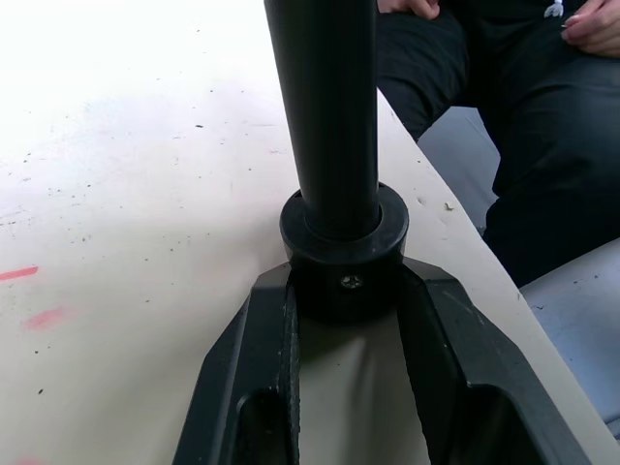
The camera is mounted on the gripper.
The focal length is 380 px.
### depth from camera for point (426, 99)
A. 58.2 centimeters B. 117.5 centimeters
A.

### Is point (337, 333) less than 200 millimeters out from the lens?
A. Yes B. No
A.

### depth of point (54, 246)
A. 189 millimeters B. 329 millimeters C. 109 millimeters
C.

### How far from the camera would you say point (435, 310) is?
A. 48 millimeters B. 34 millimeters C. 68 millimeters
C.

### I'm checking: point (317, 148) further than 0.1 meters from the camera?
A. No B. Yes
A.

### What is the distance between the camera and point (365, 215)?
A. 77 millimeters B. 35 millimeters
A.

